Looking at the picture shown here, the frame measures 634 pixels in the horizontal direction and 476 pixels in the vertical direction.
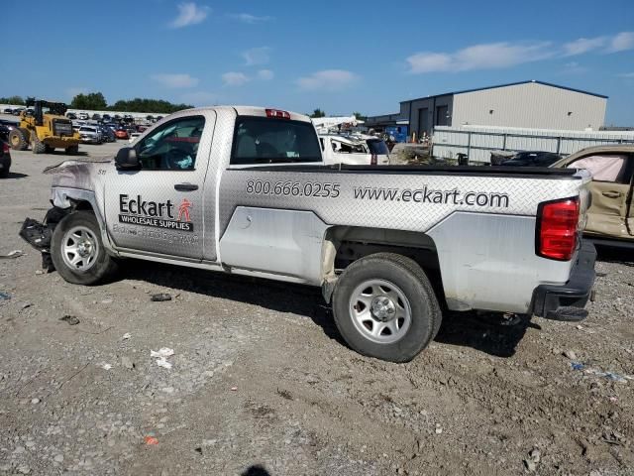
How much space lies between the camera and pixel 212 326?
16.5 feet

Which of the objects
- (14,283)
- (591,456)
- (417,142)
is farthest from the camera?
(417,142)

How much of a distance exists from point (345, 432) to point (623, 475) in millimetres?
1600

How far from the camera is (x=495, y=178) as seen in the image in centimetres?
369

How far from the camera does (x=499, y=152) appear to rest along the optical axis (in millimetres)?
31094

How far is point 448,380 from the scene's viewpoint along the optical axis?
410cm

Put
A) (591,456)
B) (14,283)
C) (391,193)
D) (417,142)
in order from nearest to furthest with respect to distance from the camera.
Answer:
1. (591,456)
2. (391,193)
3. (14,283)
4. (417,142)

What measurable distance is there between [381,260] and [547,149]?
32.6 m

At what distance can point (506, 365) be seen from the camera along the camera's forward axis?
4.39 metres

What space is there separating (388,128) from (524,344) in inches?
2485

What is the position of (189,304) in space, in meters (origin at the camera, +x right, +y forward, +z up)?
(-1.36, 5.64, -0.71)

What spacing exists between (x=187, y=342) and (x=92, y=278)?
200 centimetres

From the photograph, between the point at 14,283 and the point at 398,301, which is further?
the point at 14,283

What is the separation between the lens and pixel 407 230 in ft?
13.2

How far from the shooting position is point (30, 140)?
100 ft

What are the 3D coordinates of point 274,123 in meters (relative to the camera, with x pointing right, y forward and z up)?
(-0.45, 5.64, 1.22)

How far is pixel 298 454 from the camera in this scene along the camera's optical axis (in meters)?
3.13

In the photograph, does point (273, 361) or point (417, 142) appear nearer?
point (273, 361)

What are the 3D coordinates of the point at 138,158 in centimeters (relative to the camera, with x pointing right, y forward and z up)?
(-182, 540, 81)

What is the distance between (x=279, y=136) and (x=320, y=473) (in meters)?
3.66

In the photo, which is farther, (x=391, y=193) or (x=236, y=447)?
(x=391, y=193)

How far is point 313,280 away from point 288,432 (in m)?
1.45

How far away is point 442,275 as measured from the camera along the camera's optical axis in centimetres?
396
